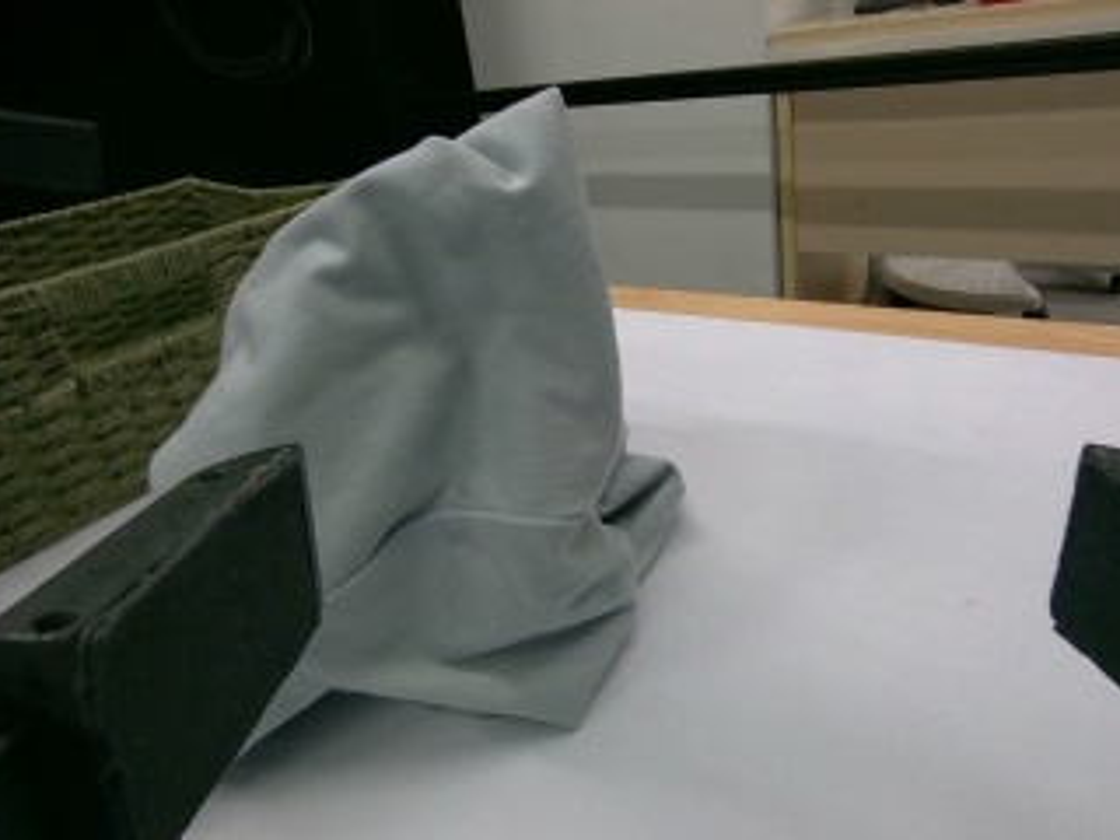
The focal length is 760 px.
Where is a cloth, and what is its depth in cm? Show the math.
Location: (418, 358)
Endpoints: (326, 196), (490, 713)
Size in pixels = sqrt((490 - 326)**2 + (713 - 196)**2) = 542 px
Physical size ~ 16.6 cm
Depth = focal length * physical size / size in pixels = 760 * 16.6 / 542 = 23.3 cm
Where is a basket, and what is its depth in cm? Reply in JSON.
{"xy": [47, 341], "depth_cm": 36.5}
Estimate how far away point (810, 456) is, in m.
0.356
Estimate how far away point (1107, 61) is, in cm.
91.2
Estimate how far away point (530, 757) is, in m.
0.231
